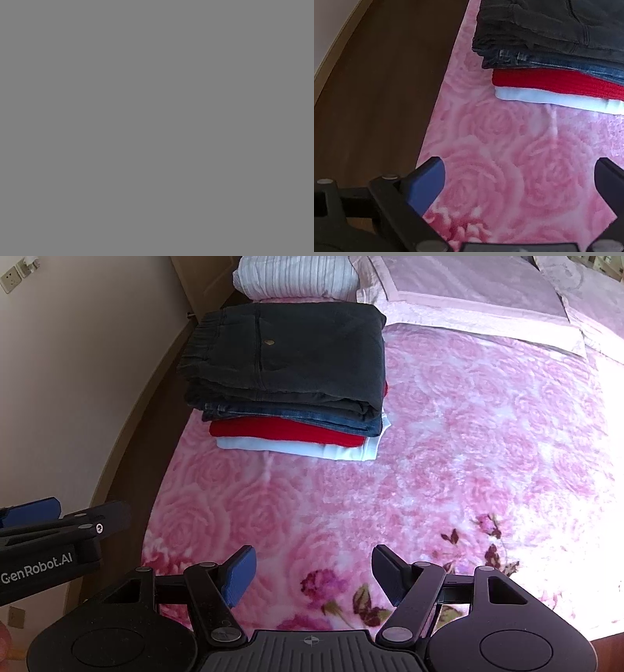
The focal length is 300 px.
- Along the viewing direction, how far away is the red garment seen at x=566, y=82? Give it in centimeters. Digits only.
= 44.1
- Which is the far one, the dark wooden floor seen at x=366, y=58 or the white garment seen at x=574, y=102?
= dark wooden floor
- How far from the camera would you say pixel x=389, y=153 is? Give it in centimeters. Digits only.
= 110.9
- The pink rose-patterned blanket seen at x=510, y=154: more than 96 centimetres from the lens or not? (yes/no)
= No.
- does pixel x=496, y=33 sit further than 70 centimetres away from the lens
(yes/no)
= No.
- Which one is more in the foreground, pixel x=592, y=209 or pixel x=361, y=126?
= pixel x=592, y=209
